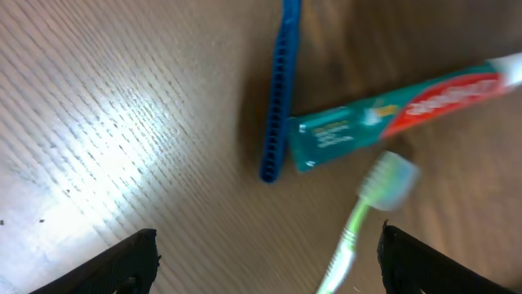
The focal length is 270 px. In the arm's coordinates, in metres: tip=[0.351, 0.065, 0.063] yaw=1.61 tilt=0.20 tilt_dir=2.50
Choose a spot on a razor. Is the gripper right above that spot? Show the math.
Razor: at (279, 91)
Where the gripper would land: (246, 163)
Gap right in the image ≈ 0.019 m
Gap up in the image ≈ 0.045 m
Image right, in the arm's axes = (cos(yaw), sin(yaw)) = (cos(1.61), sin(1.61)) = (-0.039, 0.999)
Image up, in the arm's axes = (-sin(yaw), cos(yaw)) = (-0.999, -0.039)
Move = gap right * image right + gap up * image up = 0.019 * (-0.039, 0.999) + 0.045 * (-0.999, -0.039) = (-0.046, 0.017) m
Goal = tip + move = (0.351, 0.065) + (-0.046, 0.017) = (0.305, 0.082) m
Length of the move = sqrt((-0.046)^2 + 0.017^2) = 0.049 m
Lined up (within 0.02 m)? 0.049 >= 0.02, so no
